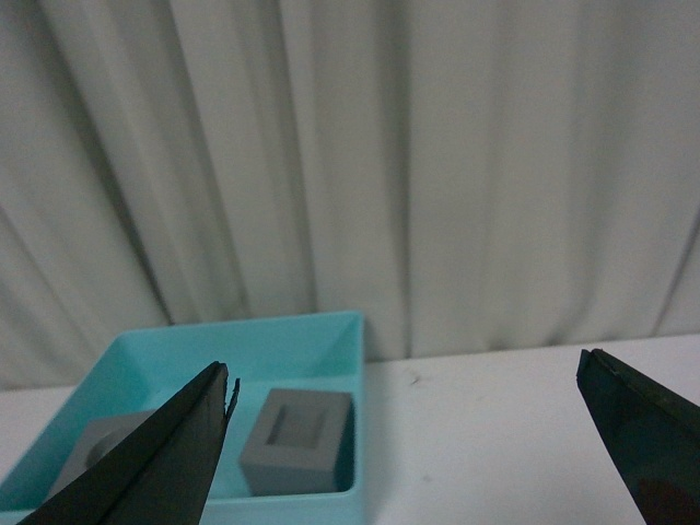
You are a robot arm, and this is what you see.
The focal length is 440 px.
Prompt: lateral offset of the square-recess cube at pixel (x=298, y=451) from the gripper fingers?
(A) right: 56 millimeters
(B) left: 56 millimeters
Response: B

Prompt: How far is the square-recess cube at pixel (x=298, y=451) from where the picture was taken?
(A) 649 millimeters
(B) 392 millimeters
Response: B

Prompt: up or down in the picture so the gripper points at the square-recess cube at pixel (x=298, y=451)
(A) down
(B) up
Response: A

